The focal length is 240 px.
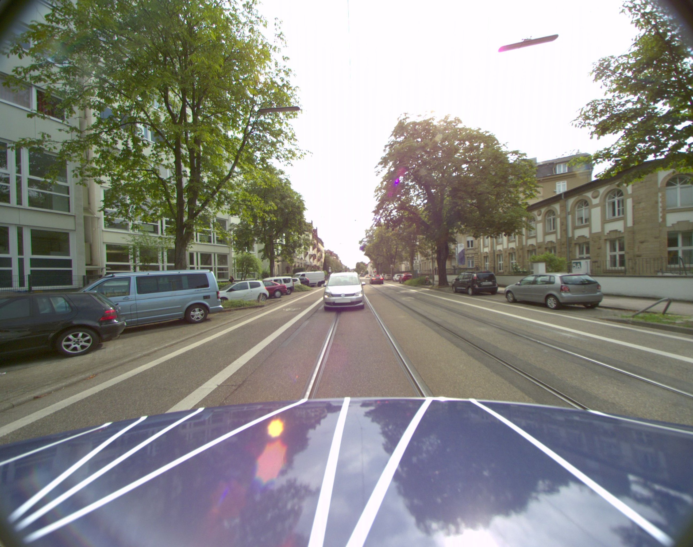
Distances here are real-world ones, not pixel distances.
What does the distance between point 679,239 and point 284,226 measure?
29.9 metres

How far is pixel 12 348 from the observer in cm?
475

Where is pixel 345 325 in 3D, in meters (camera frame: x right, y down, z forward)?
(-0.09, 1.62, 7.96)

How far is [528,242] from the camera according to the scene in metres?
26.0

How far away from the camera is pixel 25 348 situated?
488 centimetres

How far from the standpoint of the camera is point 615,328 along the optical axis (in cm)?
700

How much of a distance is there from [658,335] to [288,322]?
34.3 feet

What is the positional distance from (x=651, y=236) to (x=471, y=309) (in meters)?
15.2

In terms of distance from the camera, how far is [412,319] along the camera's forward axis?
875cm

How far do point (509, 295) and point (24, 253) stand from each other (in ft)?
75.2

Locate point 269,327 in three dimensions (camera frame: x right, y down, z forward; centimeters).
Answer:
(-262, 173, 817)

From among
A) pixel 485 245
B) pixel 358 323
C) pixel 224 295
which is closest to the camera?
pixel 358 323

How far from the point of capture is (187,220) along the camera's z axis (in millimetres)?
11441

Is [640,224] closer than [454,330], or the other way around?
[454,330]

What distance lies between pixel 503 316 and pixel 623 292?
7.83 metres

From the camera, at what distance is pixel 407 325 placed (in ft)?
25.5

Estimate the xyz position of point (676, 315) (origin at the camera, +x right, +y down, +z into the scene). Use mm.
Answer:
(10578, 1260, 7824)

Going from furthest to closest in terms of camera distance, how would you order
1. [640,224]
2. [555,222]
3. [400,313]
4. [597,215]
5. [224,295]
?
[555,222], [597,215], [640,224], [224,295], [400,313]

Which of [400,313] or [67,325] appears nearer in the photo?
[67,325]

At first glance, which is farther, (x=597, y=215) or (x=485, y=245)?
(x=485, y=245)

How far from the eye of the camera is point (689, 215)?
14.7 m

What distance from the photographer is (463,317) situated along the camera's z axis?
882cm

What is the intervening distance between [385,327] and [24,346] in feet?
26.4
